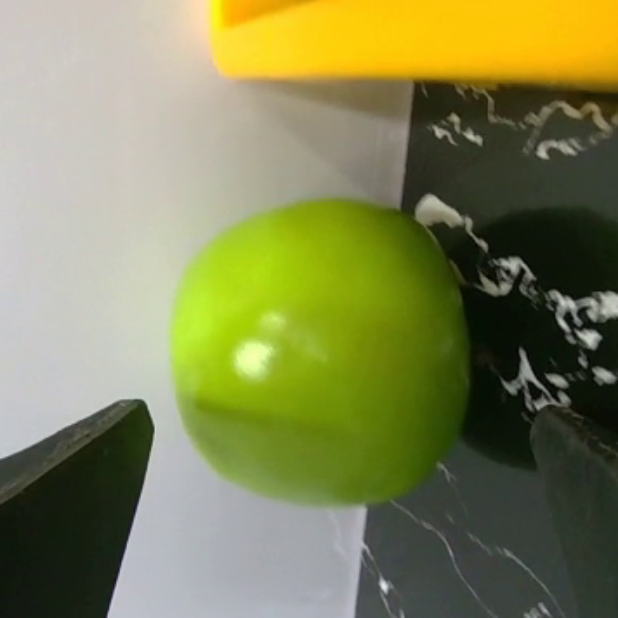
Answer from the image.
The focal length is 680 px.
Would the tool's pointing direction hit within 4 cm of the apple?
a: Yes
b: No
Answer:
a
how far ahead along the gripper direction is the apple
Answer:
0.7 cm
